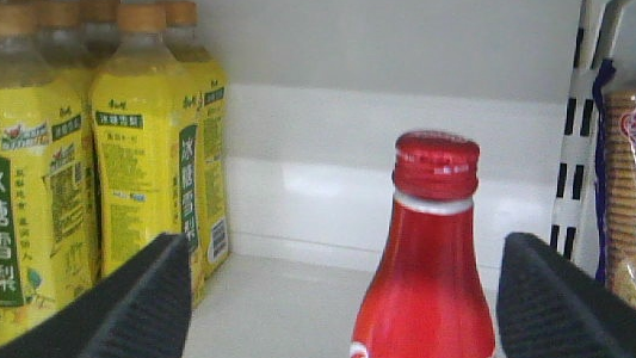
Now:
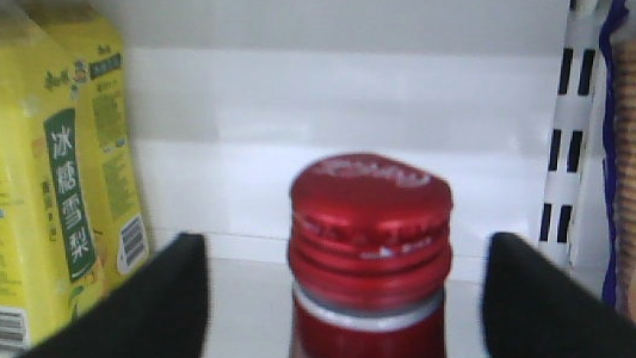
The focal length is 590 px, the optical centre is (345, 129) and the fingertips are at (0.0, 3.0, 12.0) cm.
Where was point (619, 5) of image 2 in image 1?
[608, 64]
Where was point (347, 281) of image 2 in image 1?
[425, 185]
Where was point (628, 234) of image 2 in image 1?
[613, 241]
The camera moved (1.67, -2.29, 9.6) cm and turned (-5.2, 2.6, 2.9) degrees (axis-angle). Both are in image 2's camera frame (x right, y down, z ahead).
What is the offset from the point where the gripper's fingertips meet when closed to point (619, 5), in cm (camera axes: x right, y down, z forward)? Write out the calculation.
Match in image 1: (608, 64)
Lens distortion: small
Corrected for the turn = (608, 64) rotated by (5.2, -2.6, -2.9) degrees = (575, -2)
Parallax in x = 575 - 619 = -44 px
Pixels from centre = 575 - 345 = 230 px
Depth = (focal length * move right - pixels from centre * move ahead) / parallax = (590 * 1.67 - 230 * 9.6) / (-44) = (985.3 - 2208) / (-44) = -1222.7 / (-44) = 27.8 cm
Right of the camera = (x - centre x) * depth / focal length = (619 - 345) * 27.8 / 590 = 12.9 cm
Down from the camera = (y - centre y) * depth / focal length = (5 - 129) * 27.8 / 590 = -5.8 cm
Offset = (right, down, depth) - fingertips = (12.9, -5.8, 27.8) - (0.0, 3.0, 12.0) = (12.9, -8.8, 15.8) cm
Would the fingertips close on that exact spot? no
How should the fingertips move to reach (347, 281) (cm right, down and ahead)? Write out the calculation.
Match in image 1: (425, 185)
Lens distortion: small
Corrected for the turn = (425, 185) rotated by (5.2, -2.6, -2.9) degrees = (399, 128)
Parallax in y = 128 - 281 = -153 px
Pixels from centre = 128 - 129 = -1 px
Depth = (focal length * move down - pixels from centre * move ahead) / parallax = (590 * (-2.29) - (-1) * 9.6) / (-153) = (-1351.1 - (-9.6)) / (-153) = -1341.5 / (-153) = 8.8 cm
Right of the camera = (x - centre x) * depth / focal length = (347 - 345) * 8.8 / 590 = 0.0 cm
Down from the camera = (y - centre y) * depth / focal length = (281 - 129) * 8.8 / 590 = 2.3 cm
Offset = (right, down, depth) - fingertips = (0.0, 2.3, 8.8) - (0.0, 3.0, 12.0) = (0.0, -0.7, -3.2) cm
Would the fingertips close on that exact spot? no
